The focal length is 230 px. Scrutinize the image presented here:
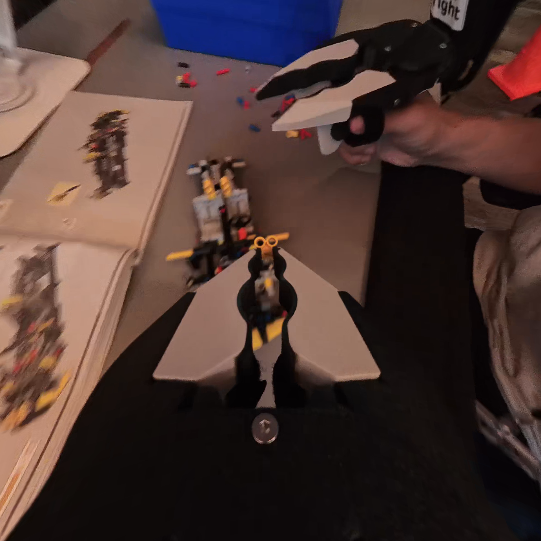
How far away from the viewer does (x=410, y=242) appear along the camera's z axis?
0.832 feet

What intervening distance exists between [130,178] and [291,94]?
28.5 cm

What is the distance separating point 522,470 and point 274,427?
1.340 ft

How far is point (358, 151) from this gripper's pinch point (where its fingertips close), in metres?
0.19

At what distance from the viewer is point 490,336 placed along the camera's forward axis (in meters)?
0.26

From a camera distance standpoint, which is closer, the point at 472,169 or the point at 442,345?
the point at 442,345

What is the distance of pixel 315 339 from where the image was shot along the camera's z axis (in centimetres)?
7.5

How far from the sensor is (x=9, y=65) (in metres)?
0.36

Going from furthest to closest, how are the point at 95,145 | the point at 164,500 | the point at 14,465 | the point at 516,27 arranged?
the point at 516,27
the point at 95,145
the point at 14,465
the point at 164,500

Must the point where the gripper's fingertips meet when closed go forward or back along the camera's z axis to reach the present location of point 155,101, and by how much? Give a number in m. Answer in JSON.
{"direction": "forward", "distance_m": 0.198}

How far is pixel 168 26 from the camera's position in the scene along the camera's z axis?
0.38 metres

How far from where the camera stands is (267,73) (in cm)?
39.1

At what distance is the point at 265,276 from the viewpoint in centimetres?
22.7

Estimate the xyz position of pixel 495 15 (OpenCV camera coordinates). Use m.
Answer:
(0.173, -0.196, 0.175)

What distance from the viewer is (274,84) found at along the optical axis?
0.20 meters

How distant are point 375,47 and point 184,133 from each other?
255 mm

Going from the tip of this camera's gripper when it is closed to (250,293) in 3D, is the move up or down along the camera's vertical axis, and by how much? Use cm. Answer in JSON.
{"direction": "down", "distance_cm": 2.5}

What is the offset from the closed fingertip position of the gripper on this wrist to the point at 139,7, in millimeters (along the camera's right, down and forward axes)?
(-261, -512, 301)

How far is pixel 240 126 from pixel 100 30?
362mm

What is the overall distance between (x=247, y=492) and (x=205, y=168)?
0.31 metres

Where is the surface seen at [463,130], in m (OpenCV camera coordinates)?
(0.207, -0.150, 0.243)

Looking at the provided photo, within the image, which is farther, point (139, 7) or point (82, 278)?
point (139, 7)

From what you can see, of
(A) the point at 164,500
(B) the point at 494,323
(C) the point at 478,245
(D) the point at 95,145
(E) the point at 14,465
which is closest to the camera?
(A) the point at 164,500

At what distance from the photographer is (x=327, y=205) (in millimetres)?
294

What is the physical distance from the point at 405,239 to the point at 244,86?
1.163 feet

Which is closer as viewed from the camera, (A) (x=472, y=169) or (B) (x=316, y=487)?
(B) (x=316, y=487)

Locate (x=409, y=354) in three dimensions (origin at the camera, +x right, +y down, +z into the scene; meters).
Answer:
(0.129, 0.078, 0.210)
